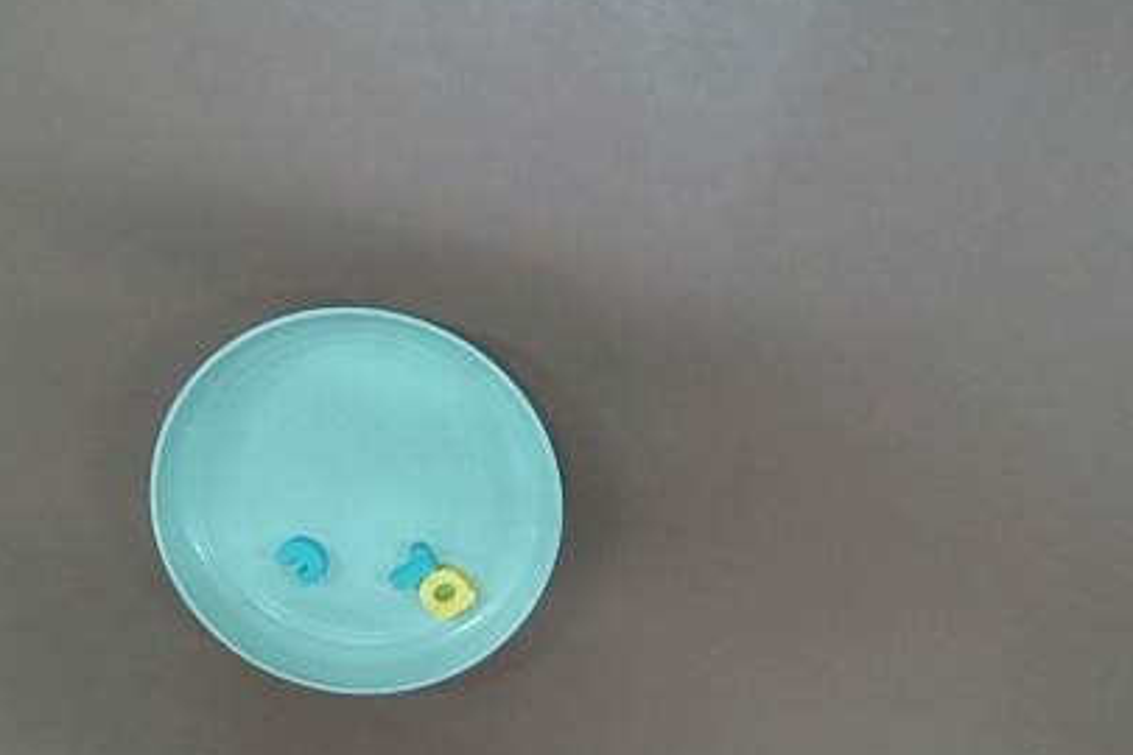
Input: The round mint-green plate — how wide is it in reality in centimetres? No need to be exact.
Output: 20 cm.
